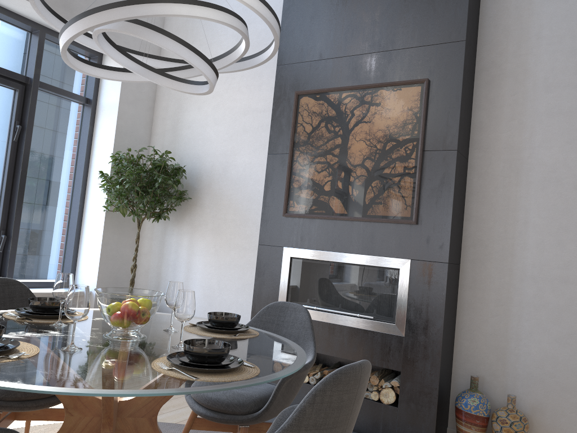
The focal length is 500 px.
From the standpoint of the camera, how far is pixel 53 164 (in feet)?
15.9

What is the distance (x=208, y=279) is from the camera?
4.64 meters

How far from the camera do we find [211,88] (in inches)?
83.6

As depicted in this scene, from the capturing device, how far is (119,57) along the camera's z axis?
2214mm

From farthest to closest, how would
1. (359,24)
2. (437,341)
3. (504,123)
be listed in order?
(359,24) → (504,123) → (437,341)

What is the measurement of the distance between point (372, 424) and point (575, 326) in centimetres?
143

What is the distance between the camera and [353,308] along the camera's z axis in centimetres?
352

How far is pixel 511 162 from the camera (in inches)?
132

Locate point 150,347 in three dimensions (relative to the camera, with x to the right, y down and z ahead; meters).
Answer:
(-0.52, 0.49, 1.89)

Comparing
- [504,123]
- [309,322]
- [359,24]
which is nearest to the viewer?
[309,322]

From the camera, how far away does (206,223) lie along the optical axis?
4.73 meters

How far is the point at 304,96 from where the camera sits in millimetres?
3896

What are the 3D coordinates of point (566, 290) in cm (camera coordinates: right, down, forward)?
(173, 46, 311)

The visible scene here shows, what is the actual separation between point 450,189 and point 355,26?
145 centimetres

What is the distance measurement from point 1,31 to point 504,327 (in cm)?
471

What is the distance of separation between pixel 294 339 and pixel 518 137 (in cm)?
204

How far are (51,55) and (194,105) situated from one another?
4.62 ft

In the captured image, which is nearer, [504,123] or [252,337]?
[252,337]

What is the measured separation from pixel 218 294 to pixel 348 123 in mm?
1976

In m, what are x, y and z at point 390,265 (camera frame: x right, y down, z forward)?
(0.69, 0.33, 3.39)

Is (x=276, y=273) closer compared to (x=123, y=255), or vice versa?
(x=276, y=273)

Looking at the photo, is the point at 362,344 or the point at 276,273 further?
the point at 276,273

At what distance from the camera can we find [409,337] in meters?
3.28
